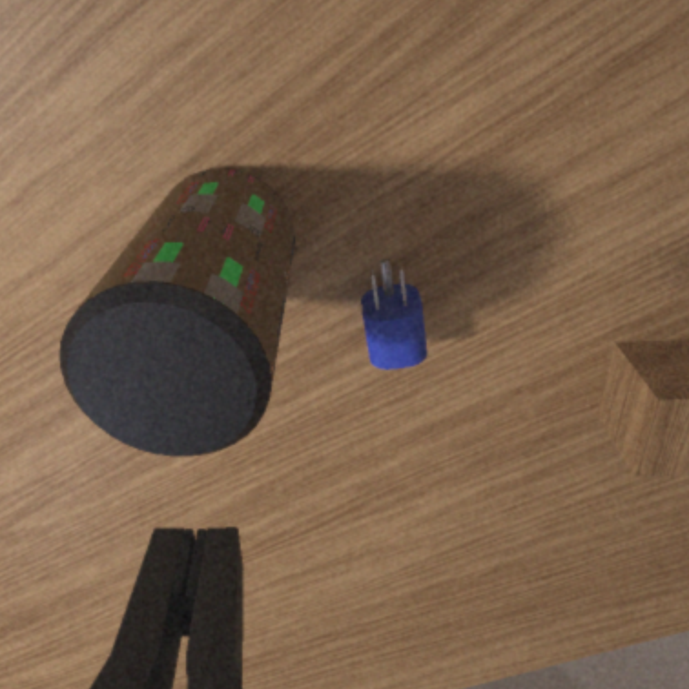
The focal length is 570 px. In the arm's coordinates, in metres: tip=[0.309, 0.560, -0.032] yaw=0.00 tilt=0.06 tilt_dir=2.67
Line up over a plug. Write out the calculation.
Plug: pixel (394, 321)
Where the gripper would land: (237, 395)
Gap right in the image ≈ 0.056 m
Gap up in the image ≈ -0.026 m, ignoring height (the point only appears above the landing spot because of the viewpoint)
Image right, in the arm's axes = (cos(yaw), sin(yaw)) = (cos(0.00), sin(0.00)) = (1.000, 0.000)
Image up, in the arm's axes = (-sin(yaw), cos(yaw)) = (0.000, 1.000)
Move = gap right * image right + gap up * image up = 0.056 * (1.000, 0.000) + (-0.026) * (0.000, 1.000) = (0.056, -0.026) m
New position = tip + move = (0.309, 0.560) + (0.056, -0.026) = (0.365, 0.534) m
Distance to move = sqrt(0.056^2 + (-0.026)^2) = 0.062 m
Lined up before moving (within 0.02 m)? 0.062 >= 0.02, so no
